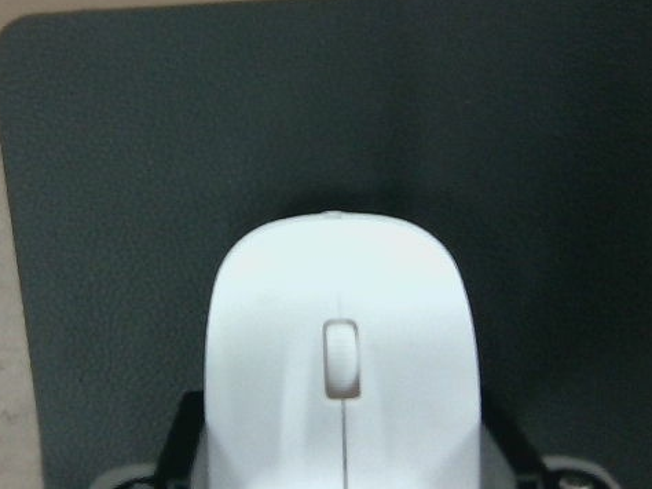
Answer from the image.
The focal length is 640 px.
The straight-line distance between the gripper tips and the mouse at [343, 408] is 2.9 cm.
